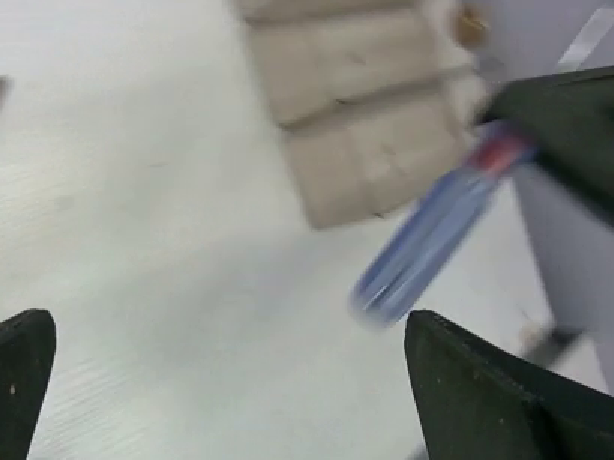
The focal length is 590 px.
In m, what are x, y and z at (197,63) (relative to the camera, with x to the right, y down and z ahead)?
(-0.072, -0.108, 0.383)

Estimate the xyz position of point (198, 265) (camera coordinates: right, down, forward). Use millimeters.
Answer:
(-67, 22, 357)

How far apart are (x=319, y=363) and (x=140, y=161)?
0.610 ft

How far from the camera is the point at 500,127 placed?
21.0 centimetres

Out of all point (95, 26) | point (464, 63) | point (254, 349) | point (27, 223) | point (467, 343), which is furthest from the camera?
point (464, 63)

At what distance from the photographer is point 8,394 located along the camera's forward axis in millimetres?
115

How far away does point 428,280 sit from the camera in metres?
0.21

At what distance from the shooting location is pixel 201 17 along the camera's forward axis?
393mm

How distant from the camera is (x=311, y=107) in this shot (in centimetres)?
45.0

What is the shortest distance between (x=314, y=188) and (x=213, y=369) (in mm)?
156

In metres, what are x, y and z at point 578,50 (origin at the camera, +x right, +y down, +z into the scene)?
(0.262, -0.173, 0.601)

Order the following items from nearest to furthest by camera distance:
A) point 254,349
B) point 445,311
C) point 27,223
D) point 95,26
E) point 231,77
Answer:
point 27,223
point 95,26
point 254,349
point 231,77
point 445,311

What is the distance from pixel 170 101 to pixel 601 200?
251 mm

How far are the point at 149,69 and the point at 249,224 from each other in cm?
11.6

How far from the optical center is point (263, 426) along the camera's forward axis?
37.0 centimetres

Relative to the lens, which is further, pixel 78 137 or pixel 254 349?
pixel 254 349

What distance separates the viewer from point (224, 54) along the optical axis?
0.40 meters

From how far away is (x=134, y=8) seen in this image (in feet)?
1.17

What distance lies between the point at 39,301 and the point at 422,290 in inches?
7.58

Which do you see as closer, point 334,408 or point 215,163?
point 215,163

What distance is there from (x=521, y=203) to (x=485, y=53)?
0.17 meters

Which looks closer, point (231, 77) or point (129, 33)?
point (129, 33)

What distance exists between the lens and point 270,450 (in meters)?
0.37
